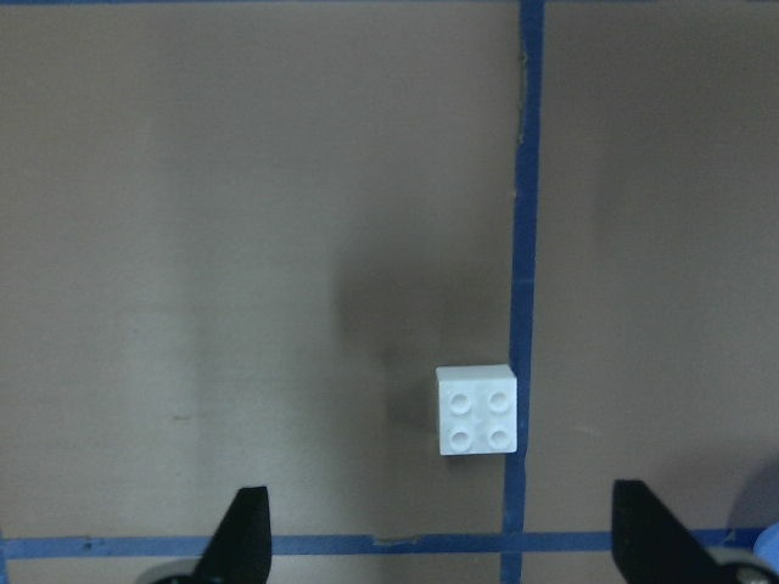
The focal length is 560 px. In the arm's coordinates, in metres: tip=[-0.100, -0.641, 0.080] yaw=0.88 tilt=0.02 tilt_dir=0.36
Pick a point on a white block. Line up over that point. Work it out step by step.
White block: at (477, 396)
Where the gripper would land: (419, 399)
Offset right in the image ≈ 0.023 m
Offset up in the image ≈ 0.008 m
Image right, in the arm's axes = (cos(yaw), sin(yaw)) = (cos(0.88), sin(0.88)) = (0.637, 0.771)
Image up, in the arm's axes = (-sin(yaw), cos(yaw)) = (-0.771, 0.637)
Move = offset right · image right + offset up · image up = 0.023 · (0.637, 0.771) + 0.008 · (-0.771, 0.637) = (0.008, 0.023) m
New position = tip + move = (-0.100, -0.641) + (0.008, 0.023) = (-0.092, -0.618) m
Length of the move = √(0.008² + 0.023²) = 0.024 m
Lined up before moving (within 0.02 m)? 0.024 ≥ 0.02, so no
